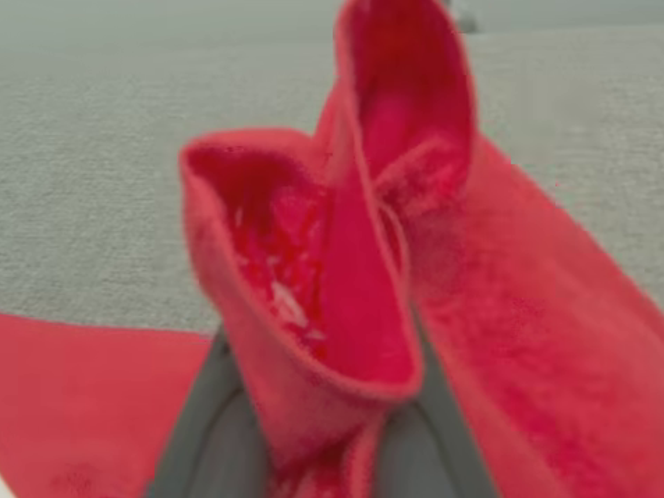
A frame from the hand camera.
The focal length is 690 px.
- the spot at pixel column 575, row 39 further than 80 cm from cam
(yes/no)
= No
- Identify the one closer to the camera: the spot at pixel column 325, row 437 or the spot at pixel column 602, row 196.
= spot at pixel column 325, row 437
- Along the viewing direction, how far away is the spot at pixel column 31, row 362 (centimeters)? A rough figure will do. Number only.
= 20
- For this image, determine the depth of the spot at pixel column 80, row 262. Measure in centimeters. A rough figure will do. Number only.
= 24
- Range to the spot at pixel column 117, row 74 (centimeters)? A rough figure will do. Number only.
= 37
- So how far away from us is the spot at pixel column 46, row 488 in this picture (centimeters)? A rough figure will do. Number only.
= 16
